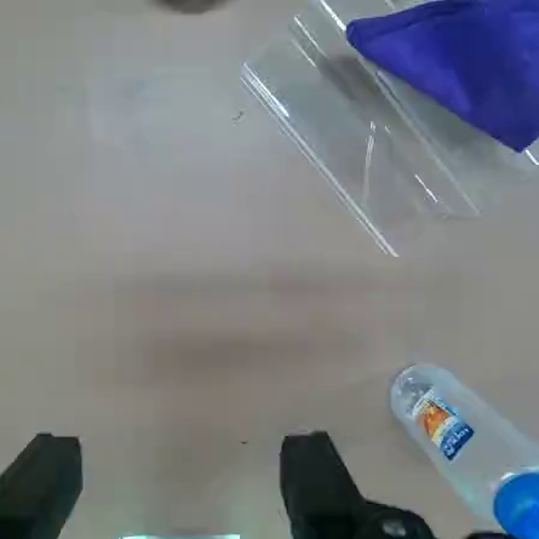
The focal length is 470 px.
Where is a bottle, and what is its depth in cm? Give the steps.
Position in the image: (465, 456)
Edge pixels: (450, 484), (511, 424)
Span in the image = sqrt((511 - 450)^2 + (484 - 424)^2) = 86 px
Physical span ≈ 8.7 cm
Distance from the camera = focal length * physical span / span in the image = 470 * 8.7 / 86 = 47.5 cm
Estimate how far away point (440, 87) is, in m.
0.455
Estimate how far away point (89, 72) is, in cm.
54.3
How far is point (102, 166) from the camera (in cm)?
56.7
